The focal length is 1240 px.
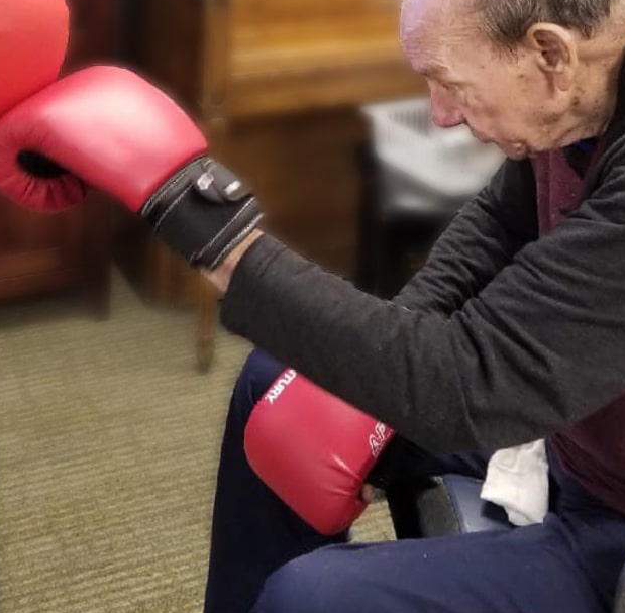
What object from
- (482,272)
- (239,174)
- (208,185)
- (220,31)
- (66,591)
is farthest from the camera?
(239,174)

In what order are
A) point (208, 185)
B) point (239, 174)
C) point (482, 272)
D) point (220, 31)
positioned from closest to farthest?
point (208, 185) → point (482, 272) → point (220, 31) → point (239, 174)

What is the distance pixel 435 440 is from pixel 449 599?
0.58 ft

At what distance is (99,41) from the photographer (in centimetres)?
253

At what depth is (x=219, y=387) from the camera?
2.53 meters

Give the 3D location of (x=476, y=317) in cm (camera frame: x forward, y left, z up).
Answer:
(102, -13, -1)

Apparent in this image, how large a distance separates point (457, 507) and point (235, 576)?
0.95ft

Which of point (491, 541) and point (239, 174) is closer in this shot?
point (491, 541)

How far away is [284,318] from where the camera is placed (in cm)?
101

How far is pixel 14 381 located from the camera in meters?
2.50

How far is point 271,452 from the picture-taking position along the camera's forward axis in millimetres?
1315

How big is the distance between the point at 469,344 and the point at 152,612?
39.7 inches

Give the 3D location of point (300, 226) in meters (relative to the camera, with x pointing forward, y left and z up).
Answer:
(2.92, 0.03, 0.19)

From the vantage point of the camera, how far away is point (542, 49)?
3.45ft

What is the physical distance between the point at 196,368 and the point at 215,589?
117cm

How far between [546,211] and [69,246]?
5.26ft

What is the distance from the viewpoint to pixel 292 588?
3.63ft

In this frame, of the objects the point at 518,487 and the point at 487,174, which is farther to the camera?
the point at 487,174

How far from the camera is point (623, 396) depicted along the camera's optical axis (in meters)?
1.13

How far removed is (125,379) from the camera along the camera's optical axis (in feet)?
8.33

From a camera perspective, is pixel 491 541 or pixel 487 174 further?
pixel 487 174

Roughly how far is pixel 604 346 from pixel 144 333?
6.06 feet

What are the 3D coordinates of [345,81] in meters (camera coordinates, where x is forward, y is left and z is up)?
(2.51, -0.07, 0.45)
